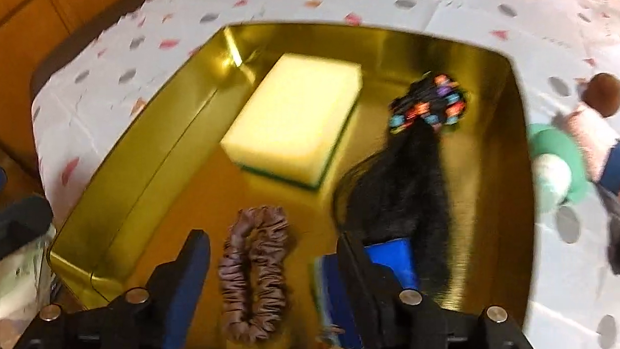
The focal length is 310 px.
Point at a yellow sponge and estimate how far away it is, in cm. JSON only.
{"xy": [287, 130], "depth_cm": 20.3}
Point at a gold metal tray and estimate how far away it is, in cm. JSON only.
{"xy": [168, 178], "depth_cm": 25.1}
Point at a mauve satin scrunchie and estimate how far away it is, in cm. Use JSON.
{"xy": [256, 241], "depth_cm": 17.8}
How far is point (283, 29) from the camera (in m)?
0.28
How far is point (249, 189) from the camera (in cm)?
22.5
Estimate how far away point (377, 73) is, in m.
0.26
